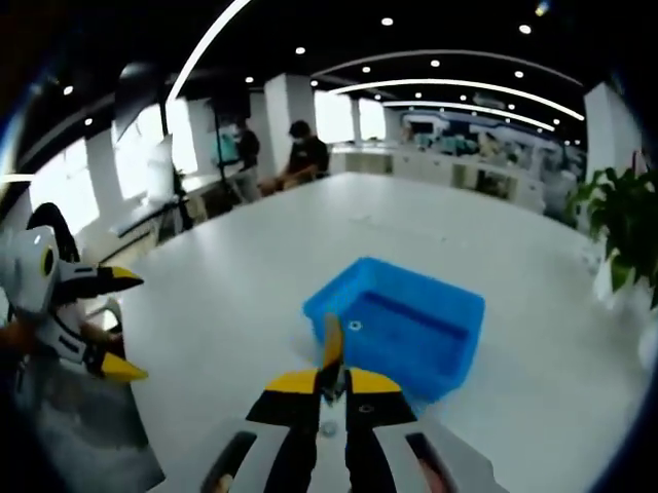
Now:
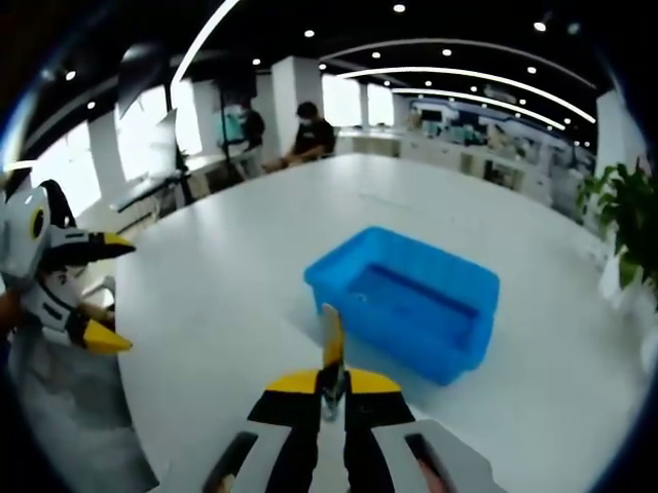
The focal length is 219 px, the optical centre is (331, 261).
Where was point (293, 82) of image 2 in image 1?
[286, 100]
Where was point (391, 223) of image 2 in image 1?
[384, 247]
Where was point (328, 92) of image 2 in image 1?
[320, 109]
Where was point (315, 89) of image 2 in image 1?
[307, 106]
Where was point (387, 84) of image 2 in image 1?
[378, 98]
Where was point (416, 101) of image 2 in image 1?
[407, 113]
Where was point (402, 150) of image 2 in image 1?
[395, 165]
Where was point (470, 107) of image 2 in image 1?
[460, 116]
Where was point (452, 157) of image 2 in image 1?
[445, 169]
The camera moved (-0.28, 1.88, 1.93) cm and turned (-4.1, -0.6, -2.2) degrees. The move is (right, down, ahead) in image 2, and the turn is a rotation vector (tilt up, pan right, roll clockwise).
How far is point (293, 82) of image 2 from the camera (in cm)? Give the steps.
In image 1: (286, 100)
Lens distortion: too large to triangulate
Depth ≈ 256.2 cm
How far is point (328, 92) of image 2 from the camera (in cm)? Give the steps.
In image 1: (320, 109)
Lens distortion: too large to triangulate
Depth ≈ 363.5 cm
